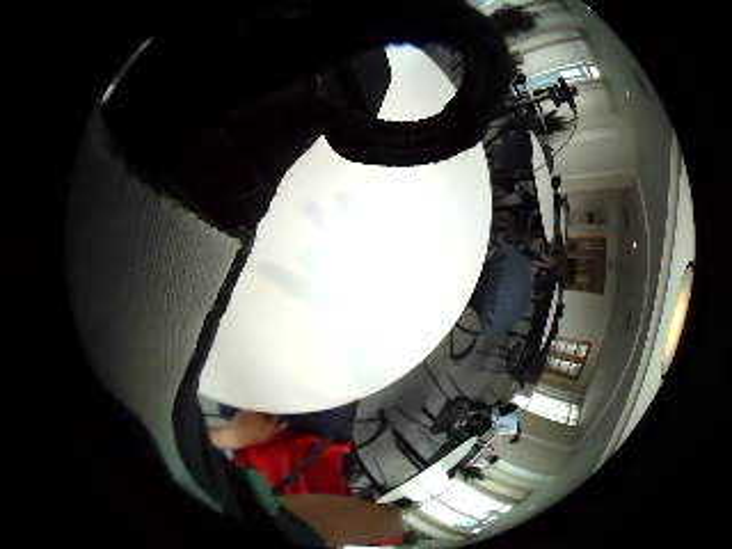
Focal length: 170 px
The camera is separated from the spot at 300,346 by 26 centimeters.
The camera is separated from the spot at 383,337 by 33 centimeters.
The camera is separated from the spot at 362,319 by 31 centimeters.
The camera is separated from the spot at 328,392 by 29 centimeters.
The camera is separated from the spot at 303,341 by 26 centimeters.
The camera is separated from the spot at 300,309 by 26 centimeters.
